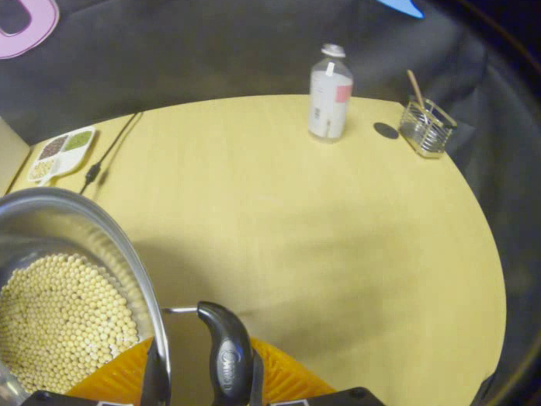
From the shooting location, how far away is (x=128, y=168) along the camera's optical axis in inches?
14.59

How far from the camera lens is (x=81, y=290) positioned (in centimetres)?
15.2

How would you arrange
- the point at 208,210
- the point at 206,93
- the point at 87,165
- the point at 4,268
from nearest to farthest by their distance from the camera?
the point at 4,268
the point at 208,210
the point at 87,165
the point at 206,93

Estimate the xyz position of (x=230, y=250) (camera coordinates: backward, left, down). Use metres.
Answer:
(-0.287, 0.047, 0.064)

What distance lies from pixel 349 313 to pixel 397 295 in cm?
7.2

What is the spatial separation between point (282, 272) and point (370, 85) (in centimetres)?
52.8

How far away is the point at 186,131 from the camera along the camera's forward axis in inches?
17.00

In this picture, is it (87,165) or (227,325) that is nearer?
(227,325)

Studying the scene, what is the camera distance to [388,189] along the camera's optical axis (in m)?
0.362

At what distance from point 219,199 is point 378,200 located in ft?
0.757

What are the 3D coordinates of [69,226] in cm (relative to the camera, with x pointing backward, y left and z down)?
(-14.4, 15.1, 1.6)

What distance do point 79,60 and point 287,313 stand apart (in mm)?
586

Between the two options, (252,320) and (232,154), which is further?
(232,154)

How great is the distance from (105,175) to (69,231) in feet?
0.848

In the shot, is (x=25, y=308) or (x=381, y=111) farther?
(x=381, y=111)

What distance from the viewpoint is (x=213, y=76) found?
0.451 metres

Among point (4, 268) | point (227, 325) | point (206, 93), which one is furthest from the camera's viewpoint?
point (206, 93)

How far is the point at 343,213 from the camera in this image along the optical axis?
1.080 feet

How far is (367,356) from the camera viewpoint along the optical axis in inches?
8.43

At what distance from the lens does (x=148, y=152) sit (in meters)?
0.395

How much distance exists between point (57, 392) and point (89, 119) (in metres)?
0.581

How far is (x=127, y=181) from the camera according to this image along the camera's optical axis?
1.153ft

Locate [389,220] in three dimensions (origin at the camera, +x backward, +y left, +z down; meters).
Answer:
(-0.325, -0.170, 0.021)
